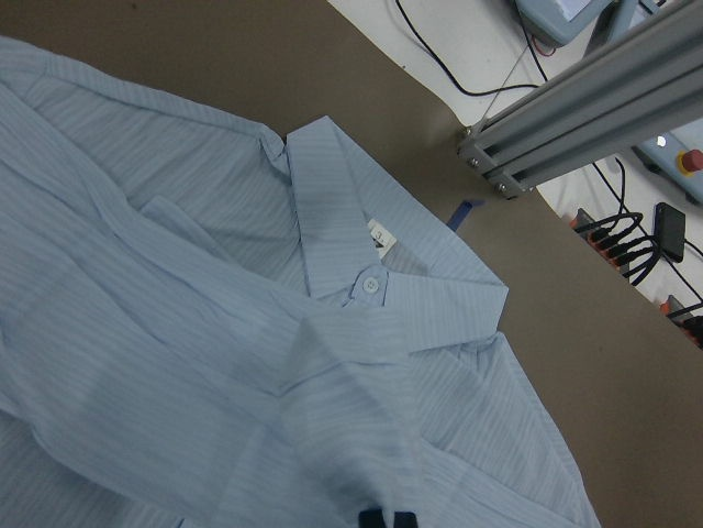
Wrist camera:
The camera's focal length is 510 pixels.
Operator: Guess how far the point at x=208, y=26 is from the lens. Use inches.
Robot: 14.2 inches
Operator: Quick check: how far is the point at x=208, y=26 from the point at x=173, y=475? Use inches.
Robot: 11.7 inches
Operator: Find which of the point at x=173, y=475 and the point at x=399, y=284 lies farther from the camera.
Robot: The point at x=399, y=284
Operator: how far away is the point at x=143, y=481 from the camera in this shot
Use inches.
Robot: 11.3 inches
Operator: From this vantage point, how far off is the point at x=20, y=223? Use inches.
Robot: 11.4 inches
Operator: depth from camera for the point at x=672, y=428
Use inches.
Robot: 18.7 inches
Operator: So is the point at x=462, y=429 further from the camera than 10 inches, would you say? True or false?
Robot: True
